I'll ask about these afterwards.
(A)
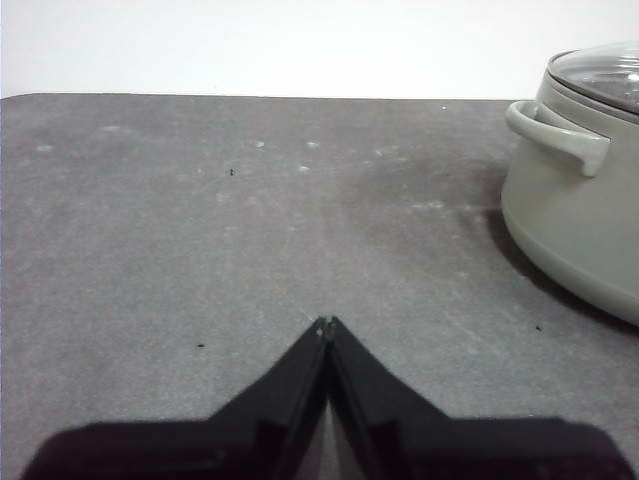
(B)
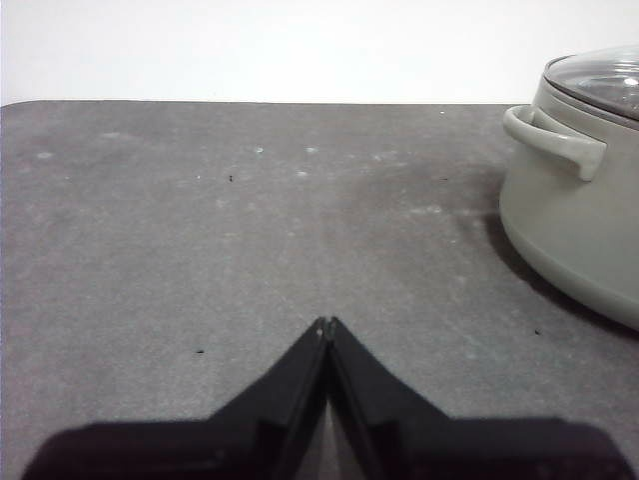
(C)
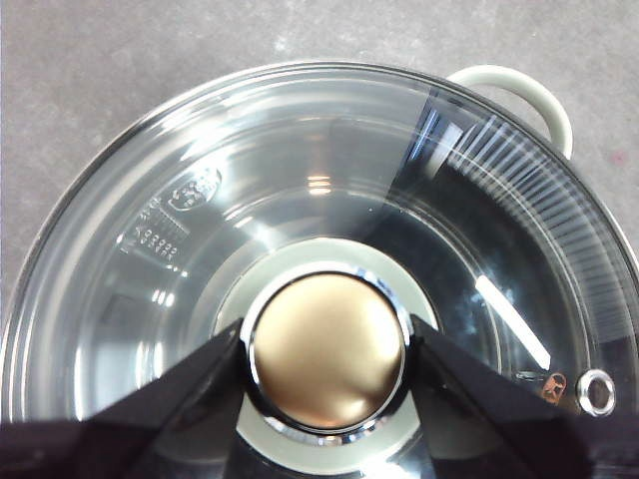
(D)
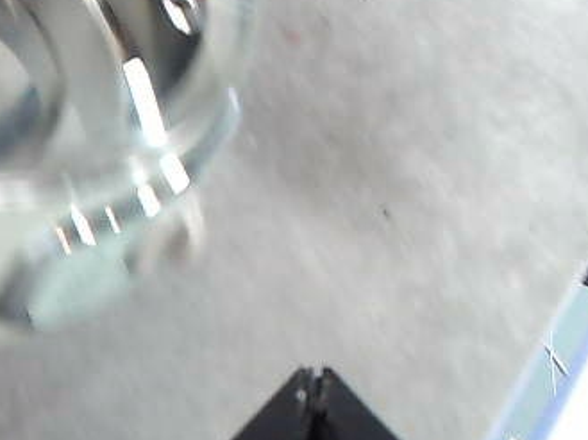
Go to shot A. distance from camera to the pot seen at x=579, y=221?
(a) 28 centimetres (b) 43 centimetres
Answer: a
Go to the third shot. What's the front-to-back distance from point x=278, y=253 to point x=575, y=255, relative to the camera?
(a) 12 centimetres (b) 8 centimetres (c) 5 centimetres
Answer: c
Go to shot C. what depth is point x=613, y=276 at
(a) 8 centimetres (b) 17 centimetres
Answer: b
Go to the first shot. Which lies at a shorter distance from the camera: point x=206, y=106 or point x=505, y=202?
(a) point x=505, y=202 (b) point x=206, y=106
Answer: a
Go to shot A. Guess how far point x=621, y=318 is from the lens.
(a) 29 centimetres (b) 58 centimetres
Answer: a
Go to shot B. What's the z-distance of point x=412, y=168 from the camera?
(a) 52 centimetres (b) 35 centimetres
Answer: a
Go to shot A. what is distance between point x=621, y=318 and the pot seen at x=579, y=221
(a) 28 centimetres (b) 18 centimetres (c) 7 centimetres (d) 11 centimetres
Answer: c
